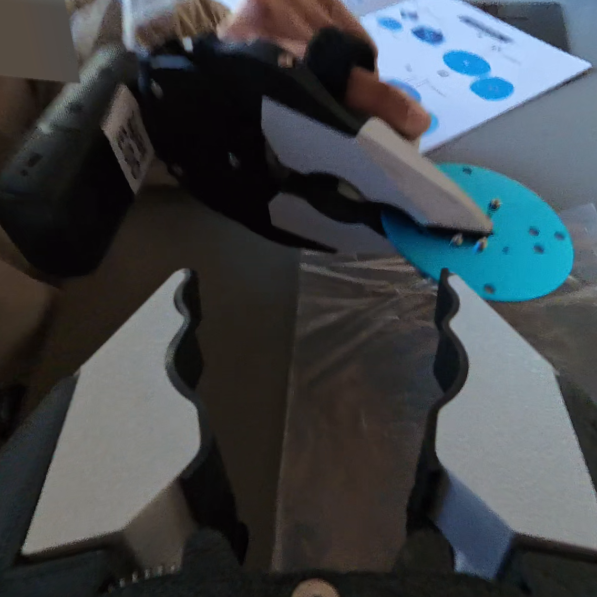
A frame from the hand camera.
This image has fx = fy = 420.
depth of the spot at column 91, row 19 approximately 28.5 centimetres
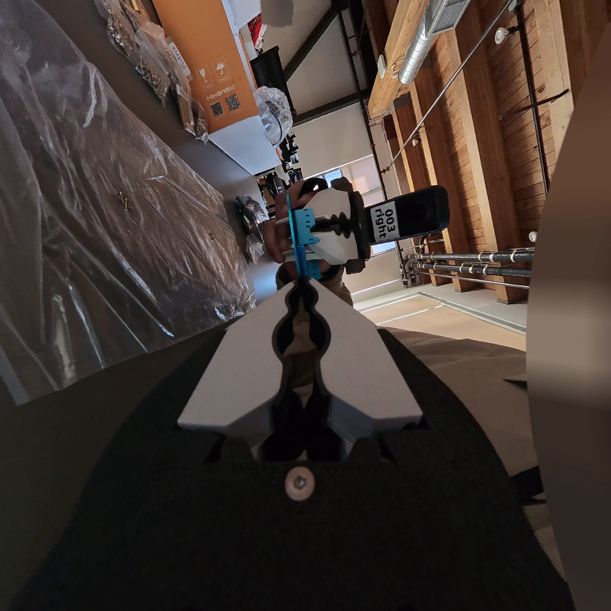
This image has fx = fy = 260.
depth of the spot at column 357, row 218 approximately 25.4 centimetres
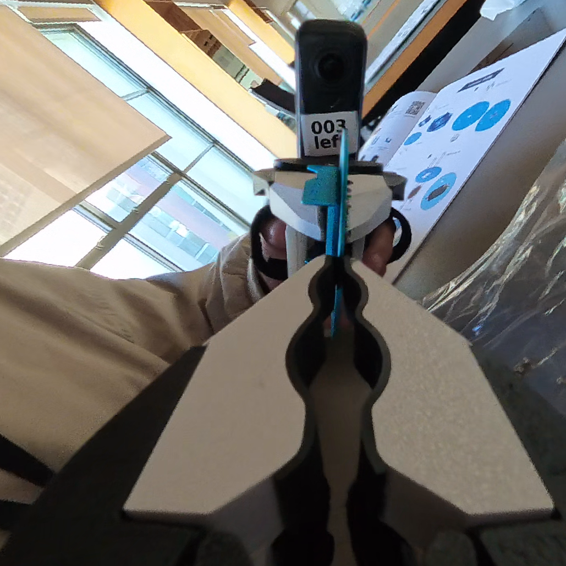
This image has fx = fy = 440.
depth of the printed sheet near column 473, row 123 approximately 39.6 centimetres
